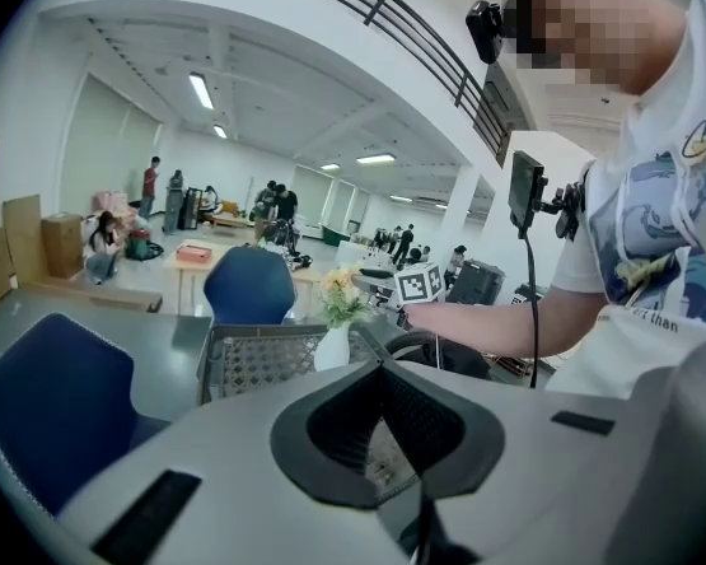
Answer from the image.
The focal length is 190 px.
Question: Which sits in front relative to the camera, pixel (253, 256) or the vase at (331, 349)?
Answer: the vase at (331, 349)

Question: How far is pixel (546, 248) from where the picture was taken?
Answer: roughly 6.7 feet

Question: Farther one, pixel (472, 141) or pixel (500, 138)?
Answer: pixel (500, 138)

